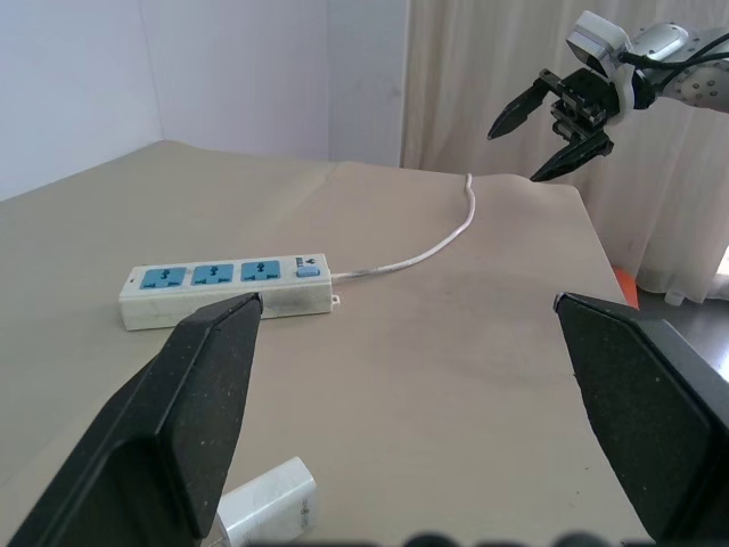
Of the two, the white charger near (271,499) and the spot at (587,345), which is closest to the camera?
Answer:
The spot at (587,345).
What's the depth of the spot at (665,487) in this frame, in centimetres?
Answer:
6.7 cm.
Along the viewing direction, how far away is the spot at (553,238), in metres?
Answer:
0.535 m.
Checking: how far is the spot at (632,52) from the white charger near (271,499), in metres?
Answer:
0.476 m.
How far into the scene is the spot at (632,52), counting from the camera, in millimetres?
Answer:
414 mm.
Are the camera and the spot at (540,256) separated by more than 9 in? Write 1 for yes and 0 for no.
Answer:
1
